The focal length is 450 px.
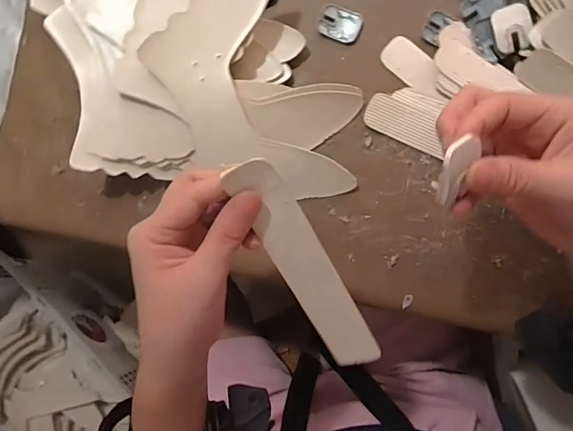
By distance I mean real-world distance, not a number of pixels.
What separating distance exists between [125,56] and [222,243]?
230mm

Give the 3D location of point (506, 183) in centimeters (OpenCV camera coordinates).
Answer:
(12.0, -1.8, 24.6)

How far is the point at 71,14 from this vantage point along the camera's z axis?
41.3 centimetres

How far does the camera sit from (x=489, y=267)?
1.320 ft

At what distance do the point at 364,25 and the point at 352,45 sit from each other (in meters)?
0.02

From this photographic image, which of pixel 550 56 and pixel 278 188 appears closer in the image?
pixel 278 188

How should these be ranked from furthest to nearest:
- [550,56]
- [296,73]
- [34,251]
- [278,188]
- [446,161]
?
[34,251], [296,73], [550,56], [278,188], [446,161]

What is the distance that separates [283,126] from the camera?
0.41 m

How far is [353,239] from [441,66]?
0.566 feet

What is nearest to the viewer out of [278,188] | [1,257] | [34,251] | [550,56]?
[278,188]

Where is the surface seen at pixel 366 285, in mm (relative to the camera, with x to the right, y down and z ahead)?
(74, 64, 416)

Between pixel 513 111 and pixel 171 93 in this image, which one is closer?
pixel 513 111

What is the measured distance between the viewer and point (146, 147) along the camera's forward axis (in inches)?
16.37

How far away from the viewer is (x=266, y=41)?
0.42m

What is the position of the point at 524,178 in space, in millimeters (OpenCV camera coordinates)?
(129, -20, 244)

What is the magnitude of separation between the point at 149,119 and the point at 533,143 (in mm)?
309

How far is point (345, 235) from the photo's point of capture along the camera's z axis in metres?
0.42

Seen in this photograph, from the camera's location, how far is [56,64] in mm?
460

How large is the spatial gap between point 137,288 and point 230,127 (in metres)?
0.19

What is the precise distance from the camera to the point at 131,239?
26.9 centimetres

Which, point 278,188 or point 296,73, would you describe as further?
point 296,73

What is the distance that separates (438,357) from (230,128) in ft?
1.37

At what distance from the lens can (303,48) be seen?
42.8 centimetres
